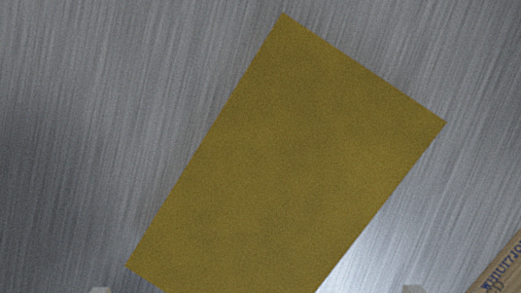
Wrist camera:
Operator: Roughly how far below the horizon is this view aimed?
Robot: About 83 deg.
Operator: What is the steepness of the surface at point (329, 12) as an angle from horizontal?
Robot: About 0 deg.
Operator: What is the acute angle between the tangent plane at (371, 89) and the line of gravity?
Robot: About 90 deg.
